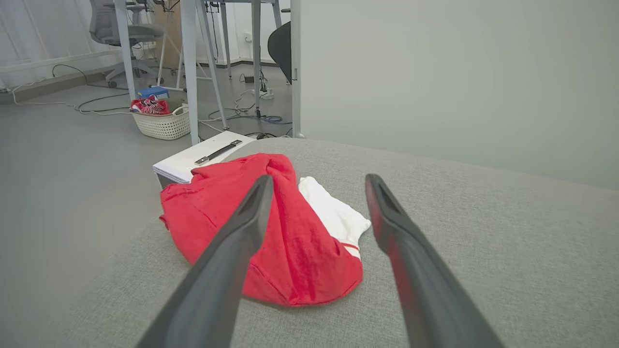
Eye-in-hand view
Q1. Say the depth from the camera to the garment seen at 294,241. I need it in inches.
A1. About 9.2 inches.

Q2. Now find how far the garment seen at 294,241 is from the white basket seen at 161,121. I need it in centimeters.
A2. Approximately 124.1 centimeters.

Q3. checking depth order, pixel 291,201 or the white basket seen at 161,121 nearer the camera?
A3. Pixel 291,201 is closer to the camera.

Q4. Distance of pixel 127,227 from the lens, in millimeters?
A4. About 783 millimeters.

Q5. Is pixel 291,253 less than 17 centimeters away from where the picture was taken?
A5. No.

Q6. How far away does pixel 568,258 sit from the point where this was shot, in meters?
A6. 0.252 meters.

